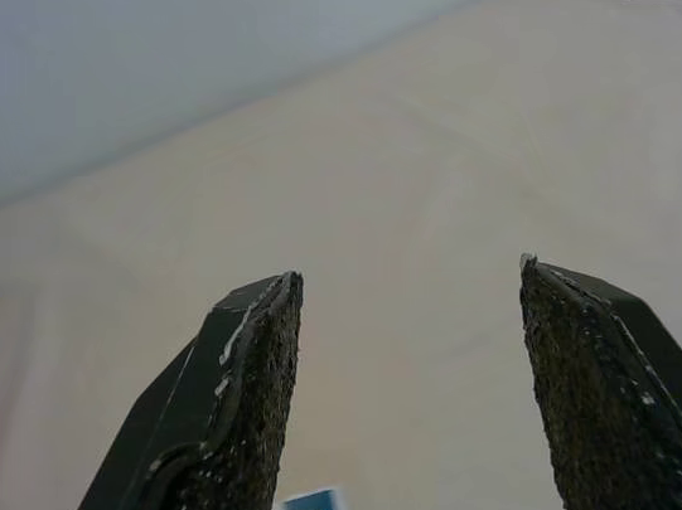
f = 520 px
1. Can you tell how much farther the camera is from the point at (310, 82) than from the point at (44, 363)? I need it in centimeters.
around 34.4 cm
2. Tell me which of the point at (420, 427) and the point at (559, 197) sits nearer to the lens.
the point at (420, 427)
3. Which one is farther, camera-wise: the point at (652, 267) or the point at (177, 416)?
the point at (652, 267)
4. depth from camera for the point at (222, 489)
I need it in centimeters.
around 6.4 cm
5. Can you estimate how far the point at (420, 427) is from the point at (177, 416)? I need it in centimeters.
around 22.0 cm
